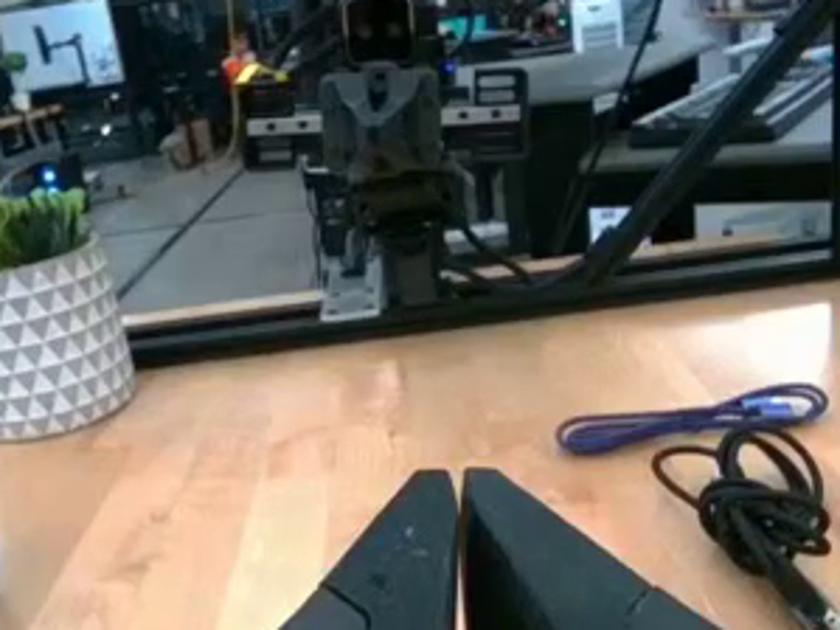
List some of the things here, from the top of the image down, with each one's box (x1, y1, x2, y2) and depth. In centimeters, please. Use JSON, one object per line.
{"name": "black keyboard", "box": [629, 68, 834, 149], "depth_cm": 94.5}
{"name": "purple cable", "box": [556, 382, 829, 456], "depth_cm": 53.0}

